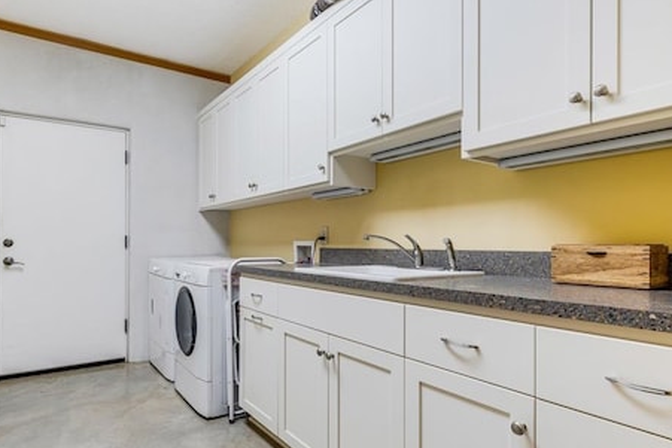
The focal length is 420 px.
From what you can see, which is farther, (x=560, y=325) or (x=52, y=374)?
(x=52, y=374)

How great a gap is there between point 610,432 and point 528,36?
107 centimetres

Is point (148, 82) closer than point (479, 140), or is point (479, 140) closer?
point (479, 140)

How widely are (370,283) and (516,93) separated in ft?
2.43

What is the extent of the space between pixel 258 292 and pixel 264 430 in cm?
73

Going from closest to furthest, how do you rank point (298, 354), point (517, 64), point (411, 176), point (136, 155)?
point (517, 64), point (298, 354), point (411, 176), point (136, 155)

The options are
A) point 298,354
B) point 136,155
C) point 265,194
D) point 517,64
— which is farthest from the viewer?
point 136,155

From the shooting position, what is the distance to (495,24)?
142 centimetres

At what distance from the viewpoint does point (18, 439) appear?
75.5 inches

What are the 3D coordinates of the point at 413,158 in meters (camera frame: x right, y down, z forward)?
(0.36, -0.31, 2.11)

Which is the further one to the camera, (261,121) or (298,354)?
(261,121)

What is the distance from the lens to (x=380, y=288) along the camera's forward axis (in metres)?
1.35

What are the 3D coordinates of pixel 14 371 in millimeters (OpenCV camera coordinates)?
(-2344, 1073, 2753)

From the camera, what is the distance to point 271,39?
3283 millimetres

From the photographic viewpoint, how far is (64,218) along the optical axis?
3001mm

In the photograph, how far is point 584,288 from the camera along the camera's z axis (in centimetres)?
128

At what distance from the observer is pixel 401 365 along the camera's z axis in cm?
129

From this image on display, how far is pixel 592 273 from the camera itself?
1.33m

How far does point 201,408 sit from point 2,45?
289 cm

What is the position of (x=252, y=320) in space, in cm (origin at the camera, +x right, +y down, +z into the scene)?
(-43, 50, 208)

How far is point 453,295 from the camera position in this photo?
1141 millimetres

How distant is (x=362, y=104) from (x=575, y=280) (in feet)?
3.55

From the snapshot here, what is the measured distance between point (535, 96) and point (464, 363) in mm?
810
